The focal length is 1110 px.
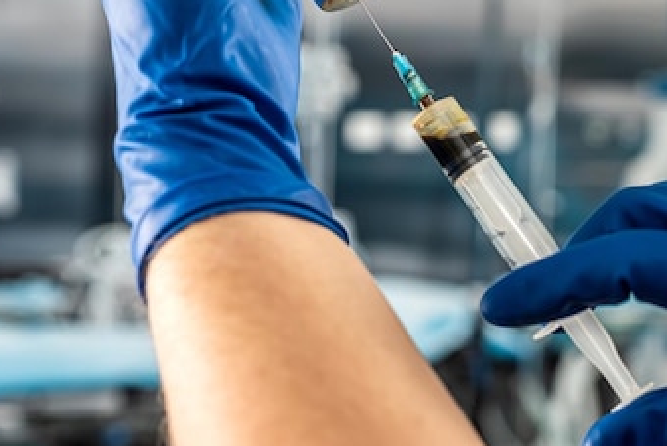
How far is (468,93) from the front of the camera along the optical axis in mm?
3931

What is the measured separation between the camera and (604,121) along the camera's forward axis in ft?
13.1

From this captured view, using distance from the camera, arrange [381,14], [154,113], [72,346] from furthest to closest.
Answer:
[381,14] → [72,346] → [154,113]

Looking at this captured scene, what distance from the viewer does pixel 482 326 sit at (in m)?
3.80

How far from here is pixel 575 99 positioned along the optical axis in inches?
157

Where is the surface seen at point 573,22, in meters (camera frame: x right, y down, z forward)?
(0.87, -0.73, 3.97)

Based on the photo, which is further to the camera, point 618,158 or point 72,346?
point 618,158

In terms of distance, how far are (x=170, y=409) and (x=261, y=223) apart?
0.44 feet

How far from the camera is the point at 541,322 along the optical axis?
2.34ft

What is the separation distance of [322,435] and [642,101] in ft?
11.8

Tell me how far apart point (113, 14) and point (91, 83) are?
268 cm

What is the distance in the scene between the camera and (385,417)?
25.6 inches

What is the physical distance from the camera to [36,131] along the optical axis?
346cm

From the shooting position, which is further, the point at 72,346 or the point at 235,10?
the point at 72,346

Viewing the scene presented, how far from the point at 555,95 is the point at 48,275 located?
1865 mm

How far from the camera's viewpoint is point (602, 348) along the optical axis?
2.45 ft

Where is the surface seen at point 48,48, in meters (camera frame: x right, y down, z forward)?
(-0.87, -0.54, 3.44)

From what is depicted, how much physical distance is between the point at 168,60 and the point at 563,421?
302cm

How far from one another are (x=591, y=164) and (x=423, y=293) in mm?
769

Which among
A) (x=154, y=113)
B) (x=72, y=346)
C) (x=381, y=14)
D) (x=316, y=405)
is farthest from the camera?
(x=381, y=14)

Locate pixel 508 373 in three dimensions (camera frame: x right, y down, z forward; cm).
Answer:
(63, 55, 401)

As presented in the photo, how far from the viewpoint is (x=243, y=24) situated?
86cm
